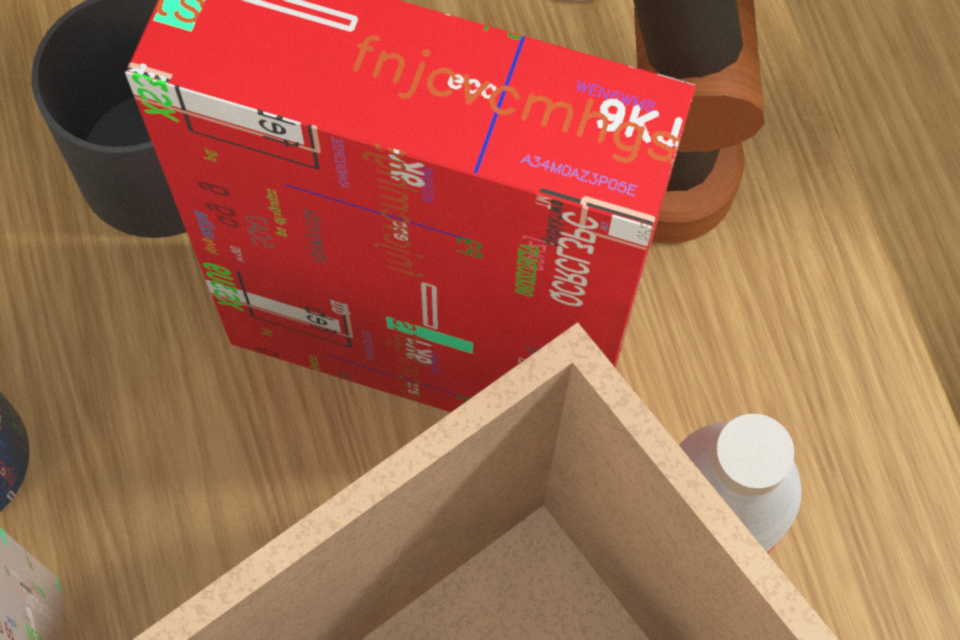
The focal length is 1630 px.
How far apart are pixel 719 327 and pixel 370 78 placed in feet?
1.083

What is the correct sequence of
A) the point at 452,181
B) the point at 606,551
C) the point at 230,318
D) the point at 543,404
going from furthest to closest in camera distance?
the point at 230,318 > the point at 606,551 > the point at 543,404 > the point at 452,181

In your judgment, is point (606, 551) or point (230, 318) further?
point (230, 318)

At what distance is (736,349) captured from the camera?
84.1 centimetres

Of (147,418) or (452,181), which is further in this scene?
(147,418)

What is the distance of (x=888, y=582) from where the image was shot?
800 millimetres

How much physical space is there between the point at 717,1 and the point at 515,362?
0.179 metres

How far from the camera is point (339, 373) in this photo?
0.825 m

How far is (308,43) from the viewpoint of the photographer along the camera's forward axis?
57.7 cm

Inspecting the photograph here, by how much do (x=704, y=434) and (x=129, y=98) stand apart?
38.6 centimetres

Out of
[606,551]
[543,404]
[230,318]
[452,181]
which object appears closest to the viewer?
[452,181]

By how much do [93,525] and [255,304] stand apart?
144mm

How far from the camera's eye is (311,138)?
57.4cm

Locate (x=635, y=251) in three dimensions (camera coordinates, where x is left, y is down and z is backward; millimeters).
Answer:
(-55, -24, -576)

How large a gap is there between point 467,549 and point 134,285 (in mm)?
229

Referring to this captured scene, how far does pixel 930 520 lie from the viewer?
2.661 feet

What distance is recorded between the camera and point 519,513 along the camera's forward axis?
78.4cm

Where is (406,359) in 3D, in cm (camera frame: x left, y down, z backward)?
(3.5, 1.9, -77.0)

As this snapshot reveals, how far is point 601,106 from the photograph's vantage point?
56.9 centimetres

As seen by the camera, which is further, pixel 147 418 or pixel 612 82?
pixel 147 418

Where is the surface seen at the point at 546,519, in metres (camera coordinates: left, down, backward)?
(-0.033, 0.099, -0.805)

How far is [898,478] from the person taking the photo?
81.8 centimetres

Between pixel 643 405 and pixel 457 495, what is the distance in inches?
4.00
